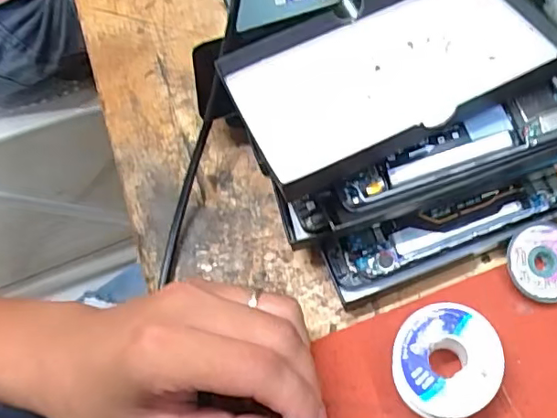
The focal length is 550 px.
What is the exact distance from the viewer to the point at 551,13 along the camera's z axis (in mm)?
290

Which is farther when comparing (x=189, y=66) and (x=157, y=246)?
(x=189, y=66)

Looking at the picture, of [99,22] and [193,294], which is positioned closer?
[193,294]

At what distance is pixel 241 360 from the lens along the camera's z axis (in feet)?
0.814

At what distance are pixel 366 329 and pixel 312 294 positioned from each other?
0.039m

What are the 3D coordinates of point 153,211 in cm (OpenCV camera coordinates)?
(-7.5, 0.1, 37.3)

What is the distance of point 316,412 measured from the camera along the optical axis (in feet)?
0.851

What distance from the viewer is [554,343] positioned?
0.939ft

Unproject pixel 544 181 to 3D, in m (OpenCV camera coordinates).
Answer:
(0.164, -0.017, 0.313)

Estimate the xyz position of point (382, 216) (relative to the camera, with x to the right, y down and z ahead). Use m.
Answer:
(0.058, 0.004, 0.295)

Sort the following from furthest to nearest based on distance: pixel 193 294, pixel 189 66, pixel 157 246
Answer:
pixel 189 66
pixel 157 246
pixel 193 294

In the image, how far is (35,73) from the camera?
717 millimetres

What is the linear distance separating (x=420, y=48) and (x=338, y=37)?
0.049m

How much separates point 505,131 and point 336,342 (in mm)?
152

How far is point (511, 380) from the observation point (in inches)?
11.22

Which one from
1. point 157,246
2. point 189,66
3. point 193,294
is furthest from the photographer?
point 189,66

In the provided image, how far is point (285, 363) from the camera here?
257mm

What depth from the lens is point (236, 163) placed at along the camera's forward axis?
37.9 cm

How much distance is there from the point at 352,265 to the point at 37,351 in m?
0.161

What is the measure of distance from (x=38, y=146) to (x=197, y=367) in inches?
42.03

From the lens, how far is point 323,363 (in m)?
0.310

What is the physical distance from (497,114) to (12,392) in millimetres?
279
